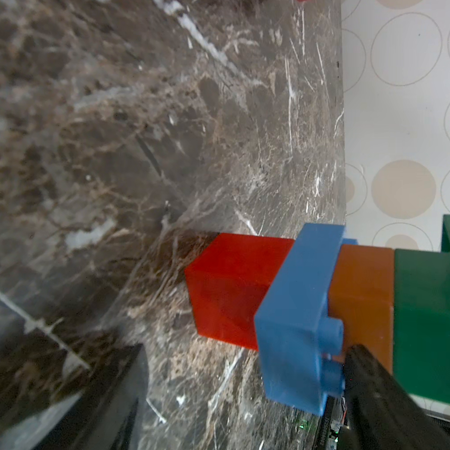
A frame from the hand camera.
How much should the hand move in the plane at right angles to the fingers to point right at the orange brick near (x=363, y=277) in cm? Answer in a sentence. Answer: To aim the arm at the orange brick near (x=363, y=277), jog it 4 cm right and 2 cm up.
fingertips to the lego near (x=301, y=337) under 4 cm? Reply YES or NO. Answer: YES
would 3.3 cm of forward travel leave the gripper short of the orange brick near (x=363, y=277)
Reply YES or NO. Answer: NO
